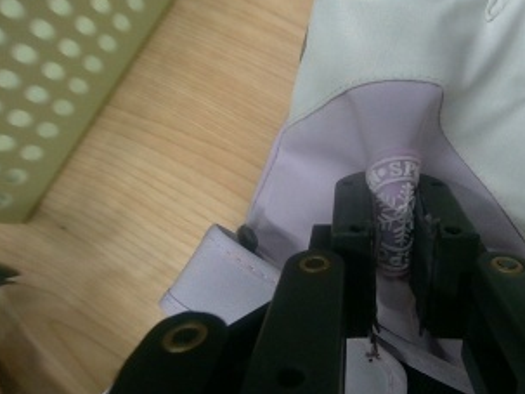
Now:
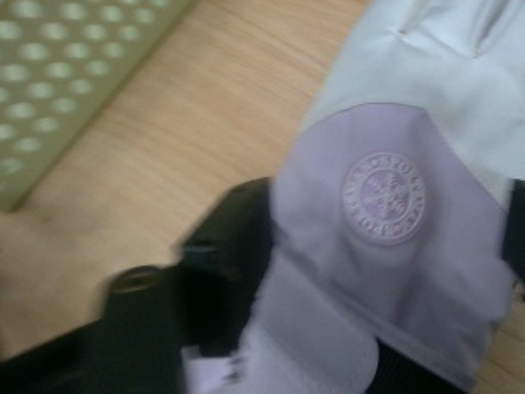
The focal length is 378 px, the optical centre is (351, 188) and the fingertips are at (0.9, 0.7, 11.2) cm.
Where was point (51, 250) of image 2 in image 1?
[70, 259]
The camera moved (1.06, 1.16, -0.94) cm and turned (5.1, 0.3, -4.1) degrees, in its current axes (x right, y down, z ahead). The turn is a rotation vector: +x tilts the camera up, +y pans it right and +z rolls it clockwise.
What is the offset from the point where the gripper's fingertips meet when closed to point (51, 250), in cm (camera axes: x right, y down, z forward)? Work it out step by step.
Same point in image 1: (70, 259)
Lens distortion: small
Without the rotation = (70, 259) rotated by (-5.1, -0.3, 4.1) degrees = (56, 274)
Parallax in y = 274 - 250 = 24 px
Pixels from centre = 274 - 188 = 86 px
Depth = (focal length · move down - pixels from centre · move ahead) / parallax = (378 · 1.16 - 86 · (-0.94)) / 24 = (438.48 - (-80.84)) / 24 = 519.32 / 24 = 21.6 cm
Right of the camera ≈ -17.3 cm
Down from the camera ≈ 3.6 cm
Offset = (right, down, depth) - fingertips = (-17.3, 3.6, 21.6) - (0.9, 0.7, 11.2) = (-18.2, 2.9, 10.4) cm
Would the fingertips close on that exact spot? no
